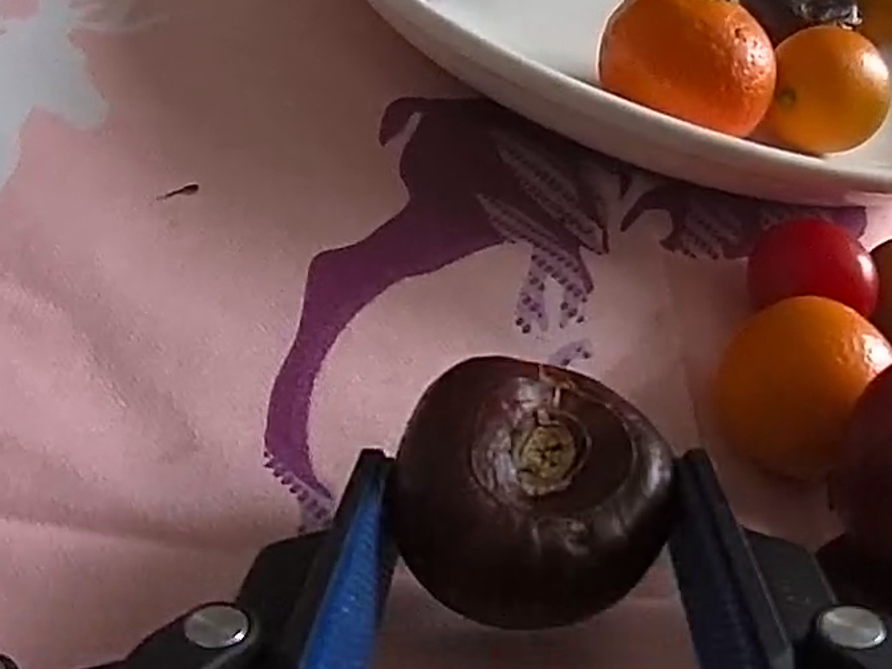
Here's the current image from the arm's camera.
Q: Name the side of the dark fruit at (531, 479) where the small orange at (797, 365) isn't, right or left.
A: left
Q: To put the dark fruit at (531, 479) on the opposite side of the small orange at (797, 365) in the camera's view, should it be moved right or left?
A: right
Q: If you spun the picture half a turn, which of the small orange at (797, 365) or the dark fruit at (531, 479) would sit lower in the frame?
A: the small orange
